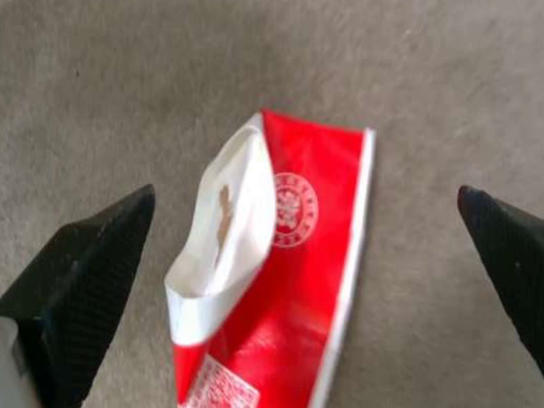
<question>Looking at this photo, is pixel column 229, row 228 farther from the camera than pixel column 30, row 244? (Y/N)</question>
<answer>N.</answer>
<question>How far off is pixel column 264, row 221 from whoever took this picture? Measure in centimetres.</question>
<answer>18.5 cm.</answer>
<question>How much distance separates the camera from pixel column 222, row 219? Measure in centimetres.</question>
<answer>18.8 cm.</answer>
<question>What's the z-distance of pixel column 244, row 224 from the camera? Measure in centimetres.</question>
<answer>18.2 cm.</answer>
